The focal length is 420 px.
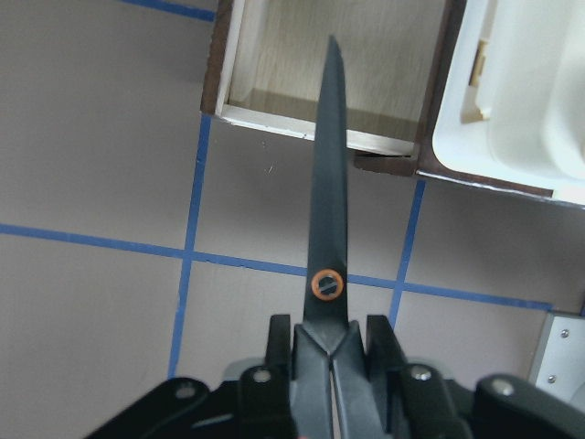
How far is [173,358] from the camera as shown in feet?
1.519

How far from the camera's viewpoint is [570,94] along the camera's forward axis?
0.184 metres

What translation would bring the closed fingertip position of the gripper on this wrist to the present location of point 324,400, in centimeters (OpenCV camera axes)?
(-0.3, -0.1, -2.7)

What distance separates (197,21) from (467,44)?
0.299m

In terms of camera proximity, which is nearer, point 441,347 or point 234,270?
point 234,270

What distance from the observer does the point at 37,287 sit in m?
0.437

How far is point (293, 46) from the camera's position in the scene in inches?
12.73

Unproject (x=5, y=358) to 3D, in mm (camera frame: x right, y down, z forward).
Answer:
(-306, 148, 441)

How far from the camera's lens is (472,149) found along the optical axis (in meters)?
0.231

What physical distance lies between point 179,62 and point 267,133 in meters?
0.112

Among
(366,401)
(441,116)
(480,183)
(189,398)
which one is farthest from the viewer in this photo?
(480,183)

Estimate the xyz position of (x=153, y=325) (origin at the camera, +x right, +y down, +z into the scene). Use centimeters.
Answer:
(-15.5, 11.5, 45.6)

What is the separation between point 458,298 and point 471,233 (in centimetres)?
7.8

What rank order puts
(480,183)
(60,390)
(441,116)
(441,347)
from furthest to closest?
(441,347)
(60,390)
(480,183)
(441,116)

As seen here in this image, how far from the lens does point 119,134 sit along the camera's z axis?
428mm

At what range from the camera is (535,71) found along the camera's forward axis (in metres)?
0.198

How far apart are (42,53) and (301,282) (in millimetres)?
348

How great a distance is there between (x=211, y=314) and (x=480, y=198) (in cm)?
33.0

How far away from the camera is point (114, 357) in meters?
0.454

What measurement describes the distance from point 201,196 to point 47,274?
177mm

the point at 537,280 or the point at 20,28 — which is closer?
the point at 20,28

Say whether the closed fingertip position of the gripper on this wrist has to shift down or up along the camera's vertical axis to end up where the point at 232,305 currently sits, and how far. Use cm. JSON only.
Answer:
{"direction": "down", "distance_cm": 3.7}

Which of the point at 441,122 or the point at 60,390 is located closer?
the point at 441,122

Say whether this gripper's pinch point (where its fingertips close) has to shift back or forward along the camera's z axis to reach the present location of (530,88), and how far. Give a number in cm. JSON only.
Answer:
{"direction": "forward", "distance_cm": 3.9}

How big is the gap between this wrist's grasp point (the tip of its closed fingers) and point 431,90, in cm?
16.6

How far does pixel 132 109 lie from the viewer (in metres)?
0.427

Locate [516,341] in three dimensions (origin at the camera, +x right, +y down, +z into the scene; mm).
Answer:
(268, 150, 513)
